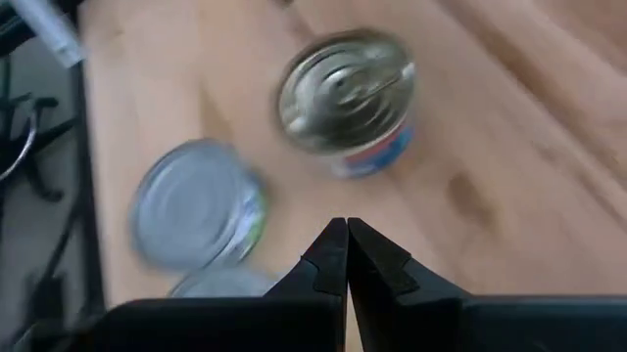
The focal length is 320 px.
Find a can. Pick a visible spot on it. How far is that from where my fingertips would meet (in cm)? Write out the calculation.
Where the fingertips would meet: at (351, 229), depth ≈ 10.9 cm
Can: at (345, 97), depth ≈ 17.1 cm
Ahead = object depth − fingertip depth = 17.1 − 10.9 = 6.2 cm
Right of the fingertips ≈ 0.3 cm
Down from the fingertips ≈ -6.1 cm
Straight-line distance = √(ahead² + right² + down²) = √(6.2² + 0.3² + (-6.1)²) = 8.7 cm
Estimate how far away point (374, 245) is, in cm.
8.1
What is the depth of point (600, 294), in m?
0.147
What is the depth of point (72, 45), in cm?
36.0
